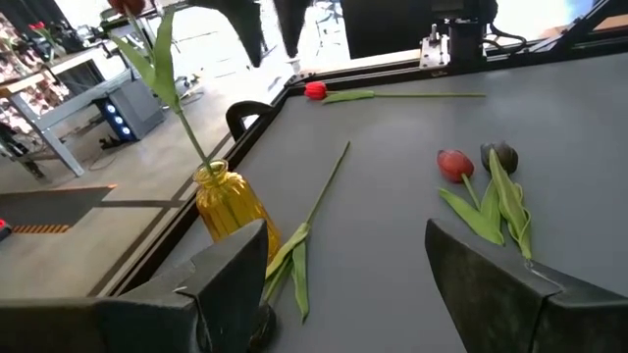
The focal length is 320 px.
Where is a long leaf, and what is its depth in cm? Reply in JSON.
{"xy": [299, 258], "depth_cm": 32.3}
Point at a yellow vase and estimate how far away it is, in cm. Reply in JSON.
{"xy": [230, 206], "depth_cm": 29.3}
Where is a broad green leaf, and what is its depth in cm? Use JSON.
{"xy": [481, 225], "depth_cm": 30.2}
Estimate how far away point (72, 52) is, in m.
2.96
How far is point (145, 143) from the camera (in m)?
2.93
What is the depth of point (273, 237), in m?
0.33
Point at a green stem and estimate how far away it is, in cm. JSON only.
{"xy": [315, 209], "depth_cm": 38.9}
